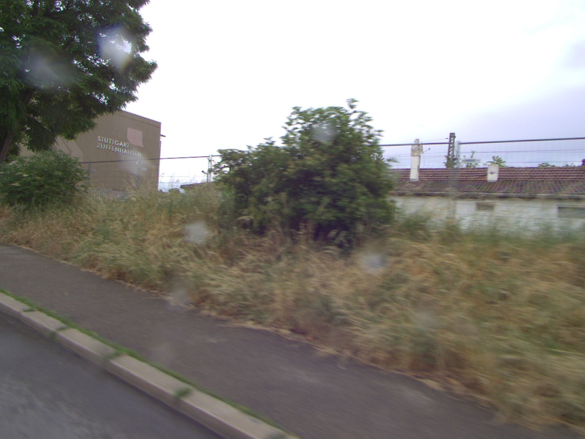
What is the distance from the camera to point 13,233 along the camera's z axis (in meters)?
9.28

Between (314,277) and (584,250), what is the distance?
3690mm

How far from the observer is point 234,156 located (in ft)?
24.4

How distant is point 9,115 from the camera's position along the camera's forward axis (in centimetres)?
1336

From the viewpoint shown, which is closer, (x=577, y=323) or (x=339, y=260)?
(x=577, y=323)

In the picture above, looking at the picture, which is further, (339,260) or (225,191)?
(225,191)

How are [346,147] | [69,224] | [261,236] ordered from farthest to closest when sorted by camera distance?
[69,224], [261,236], [346,147]

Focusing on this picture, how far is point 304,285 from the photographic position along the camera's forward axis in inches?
190

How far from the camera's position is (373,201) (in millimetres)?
6378

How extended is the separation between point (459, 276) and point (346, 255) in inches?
72.6

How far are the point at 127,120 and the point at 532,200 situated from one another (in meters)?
38.6

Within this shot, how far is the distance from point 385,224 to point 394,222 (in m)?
0.21

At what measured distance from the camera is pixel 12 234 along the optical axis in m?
9.35

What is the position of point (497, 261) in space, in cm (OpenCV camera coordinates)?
(292, 58, 502)

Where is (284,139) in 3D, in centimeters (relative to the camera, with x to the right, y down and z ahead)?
(-14, -138, 655)

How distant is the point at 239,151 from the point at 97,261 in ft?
11.2

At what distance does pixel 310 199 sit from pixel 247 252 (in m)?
1.51

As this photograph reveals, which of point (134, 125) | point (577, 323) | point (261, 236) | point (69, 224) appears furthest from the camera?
point (134, 125)

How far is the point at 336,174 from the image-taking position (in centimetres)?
652

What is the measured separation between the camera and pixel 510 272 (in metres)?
4.73

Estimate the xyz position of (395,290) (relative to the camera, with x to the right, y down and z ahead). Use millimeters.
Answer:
(1439, 959, 4965)

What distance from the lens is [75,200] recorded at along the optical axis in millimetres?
10454

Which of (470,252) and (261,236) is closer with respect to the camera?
(470,252)
